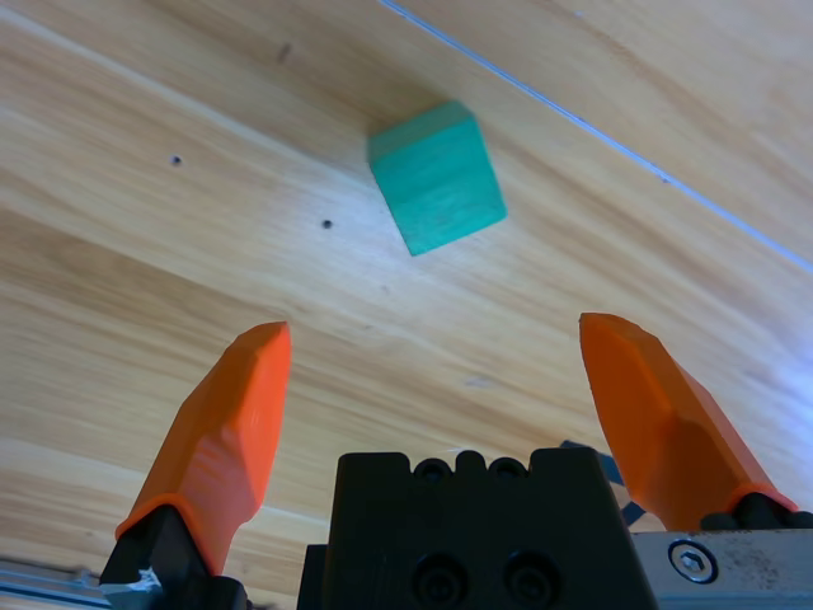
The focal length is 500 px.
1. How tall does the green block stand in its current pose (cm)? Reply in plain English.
In this pose, the height of the green block is 4.2 cm.
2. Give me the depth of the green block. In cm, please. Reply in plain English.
The estimated depth of the green block from the camera is 17.7 cm.
